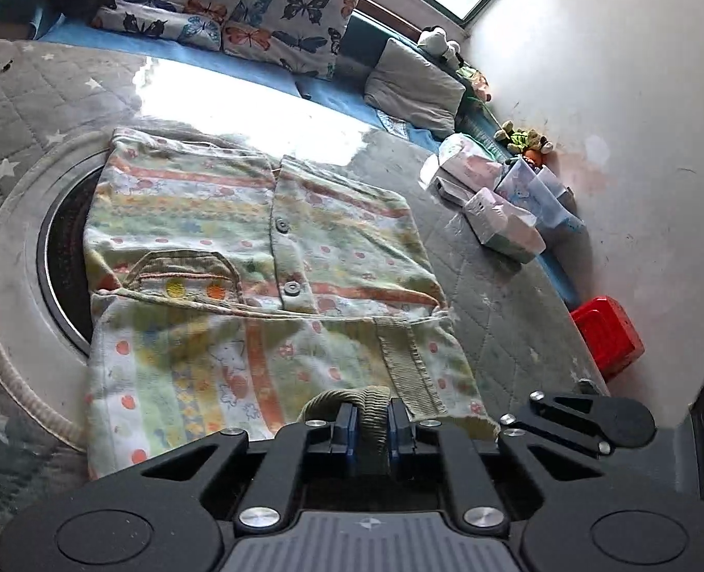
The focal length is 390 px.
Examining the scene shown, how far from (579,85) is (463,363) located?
2.240 meters

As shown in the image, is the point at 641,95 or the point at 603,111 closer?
the point at 641,95

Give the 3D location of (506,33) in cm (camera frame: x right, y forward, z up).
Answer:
(107.2, 217.3, 184.9)

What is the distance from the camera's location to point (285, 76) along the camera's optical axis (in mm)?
1488

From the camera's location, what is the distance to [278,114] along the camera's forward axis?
0.471 meters

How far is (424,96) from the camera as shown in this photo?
76.29 inches

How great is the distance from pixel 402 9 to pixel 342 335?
281.9 cm

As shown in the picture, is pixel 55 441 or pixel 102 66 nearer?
pixel 55 441

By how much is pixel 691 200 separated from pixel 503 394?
67.85 inches

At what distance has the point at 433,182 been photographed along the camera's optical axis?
0.602 meters

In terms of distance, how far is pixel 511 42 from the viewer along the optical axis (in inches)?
84.09

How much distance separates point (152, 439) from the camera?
6.37 inches

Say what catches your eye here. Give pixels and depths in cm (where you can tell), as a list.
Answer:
- red stool (608, 339): 127.7 cm
- quilted desk (494, 282): 49.5 cm
- round ring (13, 282)

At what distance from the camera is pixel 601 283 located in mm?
1600

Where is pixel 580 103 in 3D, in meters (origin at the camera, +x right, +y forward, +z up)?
(1.275, 1.730, 1.071)

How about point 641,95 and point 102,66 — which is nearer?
point 102,66

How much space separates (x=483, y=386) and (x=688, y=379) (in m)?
1.604

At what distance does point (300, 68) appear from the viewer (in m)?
1.588
